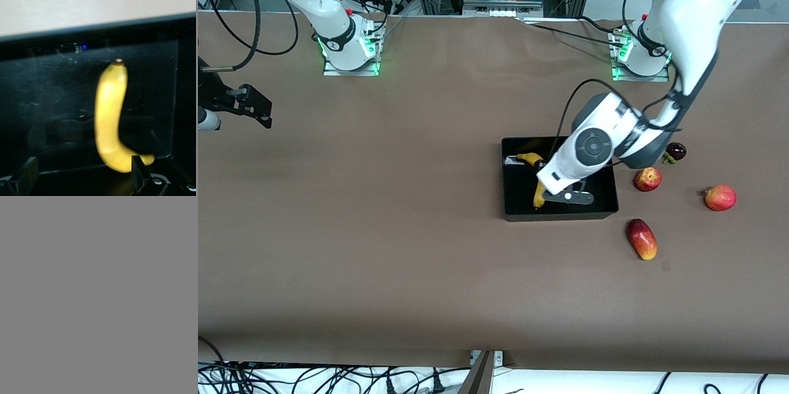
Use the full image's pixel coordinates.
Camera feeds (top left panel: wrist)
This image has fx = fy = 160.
What three-part shift, in the hand's frame, reaches the banana at (110, 114)? Tell me briefly. Answer: 31mm to the right, 37mm up and 57mm forward.
